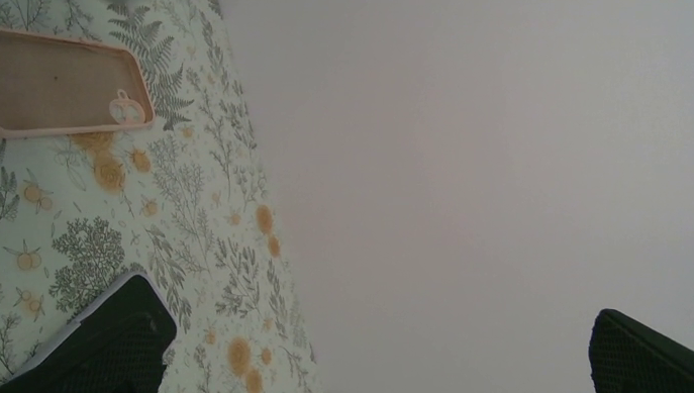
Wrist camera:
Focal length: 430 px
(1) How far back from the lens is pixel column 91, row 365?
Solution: 7.6 centimeters
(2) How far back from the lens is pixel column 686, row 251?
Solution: 46.5 centimeters
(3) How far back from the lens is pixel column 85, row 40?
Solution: 37.0 centimeters
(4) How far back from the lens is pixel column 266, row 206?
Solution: 60.5 centimeters
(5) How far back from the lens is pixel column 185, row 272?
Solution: 43.7 centimeters
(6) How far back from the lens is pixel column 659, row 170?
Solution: 46.0 centimeters
